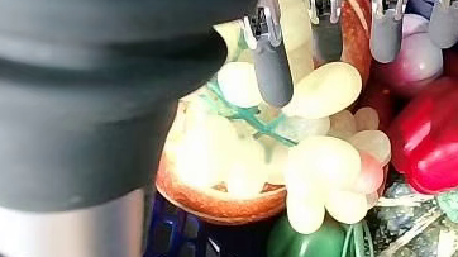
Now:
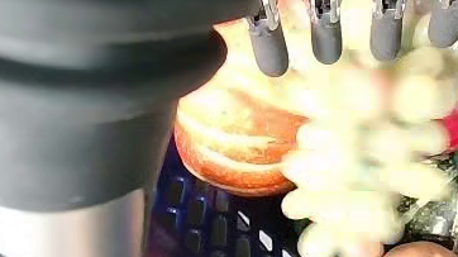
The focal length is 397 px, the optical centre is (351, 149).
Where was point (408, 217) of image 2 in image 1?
[386, 255]
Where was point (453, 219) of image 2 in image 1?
out of view
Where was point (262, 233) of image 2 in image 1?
out of view
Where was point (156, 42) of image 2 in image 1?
on the gripper
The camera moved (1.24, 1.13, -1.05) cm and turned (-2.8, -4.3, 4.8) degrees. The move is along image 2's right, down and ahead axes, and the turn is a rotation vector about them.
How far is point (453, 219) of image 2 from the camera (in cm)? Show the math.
In image 1: out of view, so can't triangulate
Estimated depth ≈ 32.6 cm
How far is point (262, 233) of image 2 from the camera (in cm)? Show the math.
In image 1: out of view, so can't triangulate
Estimated depth ≈ 32.8 cm
